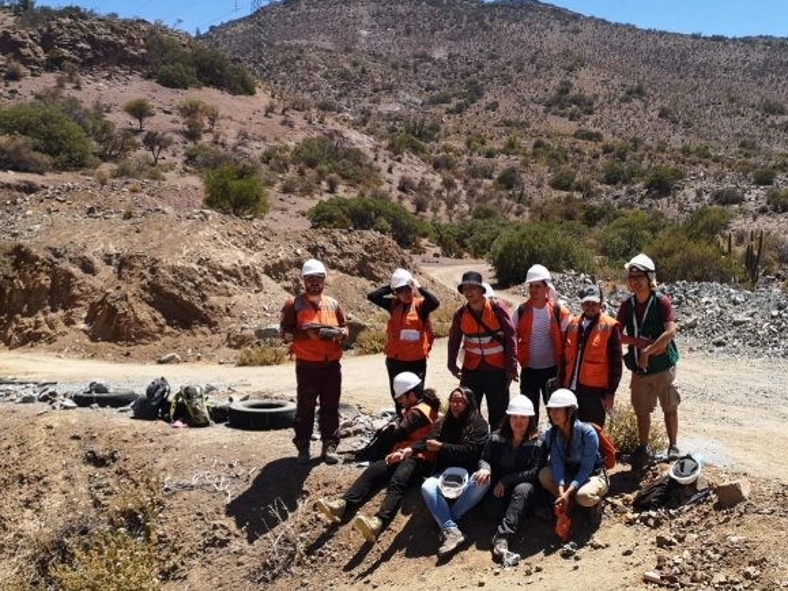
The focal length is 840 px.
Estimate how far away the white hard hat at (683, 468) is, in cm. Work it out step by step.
Edges: (668, 469), (701, 469)
Real size ≈ 26.3 cm
Size in pixels = 701 − 668 = 33 px
Depth = focal length × real size ÷ size in pixels = 840 × 26.3 ÷ 33 = 669.5 cm
